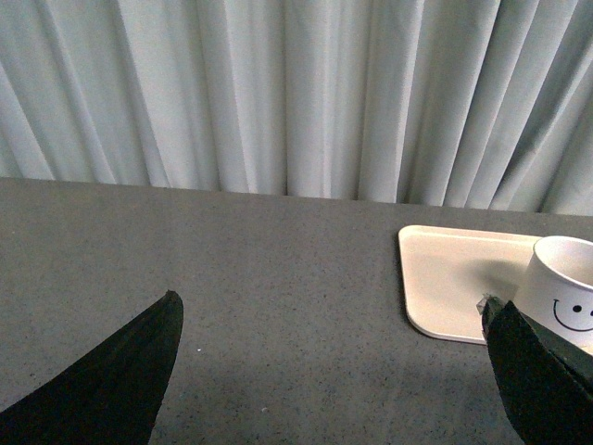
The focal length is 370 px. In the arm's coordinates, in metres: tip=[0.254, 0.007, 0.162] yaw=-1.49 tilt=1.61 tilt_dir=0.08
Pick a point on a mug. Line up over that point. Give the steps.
Mug: pixel (554, 292)
Spot straight below the gripper: below the image
Gap right in the image ≈ 0.256 m
Gap up in the image ≈ 0.215 m
Image right, in the arm's axes = (cos(yaw), sin(yaw)) = (cos(-1.49), sin(-1.49)) = (0.081, -0.997)
Image up, in the arm's axes = (-sin(yaw), cos(yaw)) = (0.997, 0.081)
Move = gap right × image right + gap up × image up = 0.256 × (0.081, -0.997) + 0.215 × (0.997, 0.081) = (0.235, -0.238) m
Goal = tip + move = (0.254, 0.007) + (0.235, -0.238) = (0.489, -0.231) m
Distance to move = √(0.235² + (-0.238)²) = 0.334 m
Lined up before moving (within 0.02 m)? 0.334 ≥ 0.02, so no
